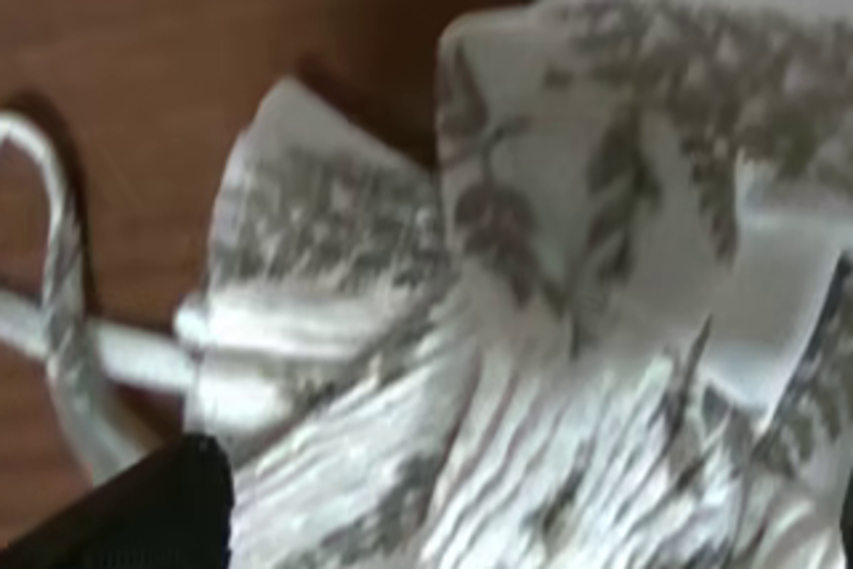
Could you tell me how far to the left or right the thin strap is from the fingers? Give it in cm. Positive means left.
+9.7

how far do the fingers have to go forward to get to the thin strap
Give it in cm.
8.2

